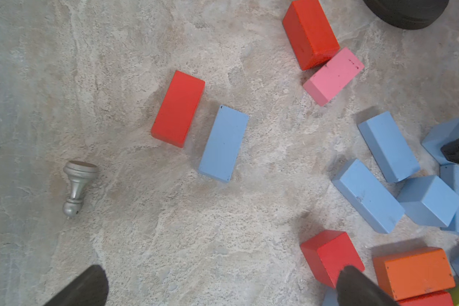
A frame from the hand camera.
### Could you tell me how far to the left or right the orange brick at (416,273) is from the fingers?
A) left by 0.157 meters
B) right by 0.157 meters
B

### In the hand cam, gripper up or down to aim squarely at the orange brick at (416,273)?
A) up
B) down
B

### What is the remaining forward travel for the fingers to reach the blue cube at (428,199)?
A) 0.211 meters
B) 0.096 meters
C) 0.142 meters
D) 0.065 meters
B

### how much distance between gripper fingers and the blue block at (391,151)
A) 0.107 meters
B) 0.056 meters
C) 0.029 meters
D) 0.204 meters
D

